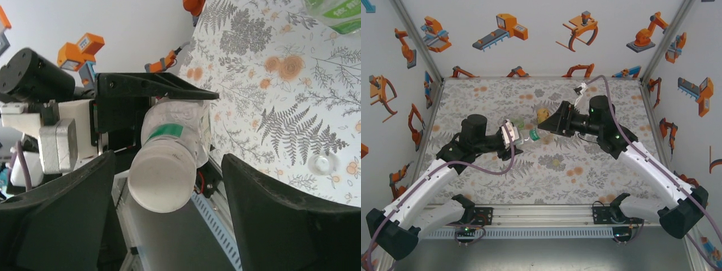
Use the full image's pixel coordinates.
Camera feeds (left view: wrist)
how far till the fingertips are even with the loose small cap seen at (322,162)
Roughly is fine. 11 centimeters
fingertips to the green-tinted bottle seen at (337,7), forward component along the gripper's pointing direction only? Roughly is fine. 20 centimeters
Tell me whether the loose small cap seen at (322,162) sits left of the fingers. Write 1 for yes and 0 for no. 0
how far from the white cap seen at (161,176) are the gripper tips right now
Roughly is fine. 2 centimeters
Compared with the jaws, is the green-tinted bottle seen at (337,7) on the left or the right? right
